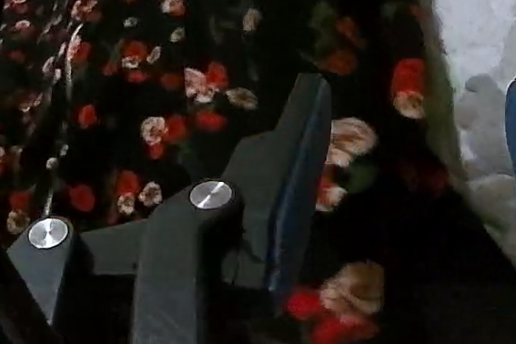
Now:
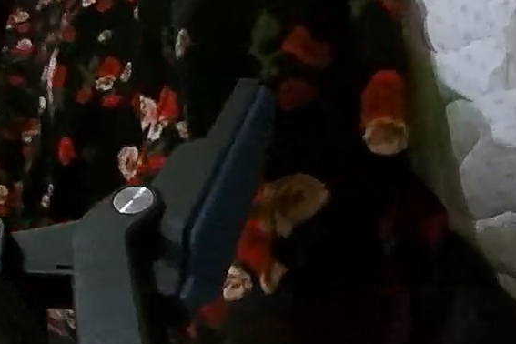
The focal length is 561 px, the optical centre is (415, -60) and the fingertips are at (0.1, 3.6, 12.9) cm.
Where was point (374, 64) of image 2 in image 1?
[402, 53]
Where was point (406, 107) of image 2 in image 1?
[425, 88]
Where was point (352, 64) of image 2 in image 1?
[383, 52]
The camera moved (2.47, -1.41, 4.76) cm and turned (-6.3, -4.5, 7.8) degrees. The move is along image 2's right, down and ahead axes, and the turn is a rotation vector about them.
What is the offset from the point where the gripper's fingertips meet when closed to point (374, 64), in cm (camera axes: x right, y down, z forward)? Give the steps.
In image 1: (402, 53)
Lens distortion: small
Without the rotation = (402, 53) rotated by (6.3, 4.5, -7.8) degrees = (457, -12)
Parallax in x = 457 - 374 = 83 px
Pixels from centre = 457 - 415 = 42 px
Depth = (focal length * move right - pixels from centre * move ahead) / parallax = (561 * 2.47 - 42 * 4.76) / 83 = (1385.67 - 199.92) / 83 = 1185.75 / 83 = 14.3 cm
Right of the camera = (x - centre x) * depth / focal length = (374 - 415) * 14.3 / 561 = -1.0 cm
Down from the camera = (y - centre y) * depth / focal length = (64 - (-60)) * 14.3 / 561 = 3.2 cm
From the fingertips = (right, down, depth) - fingertips = (-1.0, 3.2, 14.3) - (0.1, 3.6, 12.9) = (-1.1, -0.4, 1.4) cm
Would closing now pinch that exact spot? maybe
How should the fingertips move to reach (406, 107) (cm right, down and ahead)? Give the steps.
In image 1: (425, 88)
Lens distortion: small
Without the rotation = (425, 88) rotated by (6.3, 4.5, -7.8) degrees = (484, 19)
Parallax in y = 19 - 107 = -88 px
Pixels from centre = 19 - (-60) = 79 px
Depth = (focal length * move down - pixels from centre * move ahead) / parallax = (561 * (-1.41) - 79 * 4.76) / (-88) = (-791.01 - 376.04) / (-88) = -1167.05 / (-88) = 13.3 cm
Right of the camera = (x - centre x) * depth / focal length = (406 - 415) * 13.3 / 561 = -0.2 cm
Down from the camera = (y - centre y) * depth / focal length = (107 - (-60)) * 13.3 / 561 = 4.0 cm
From the fingertips = (right, down, depth) - fingertips = (-0.2, 4.0, 13.3) - (0.1, 3.6, 12.9) = (-0.3, 0.4, 0.4) cm
Would closing now pinch that exact spot? yes
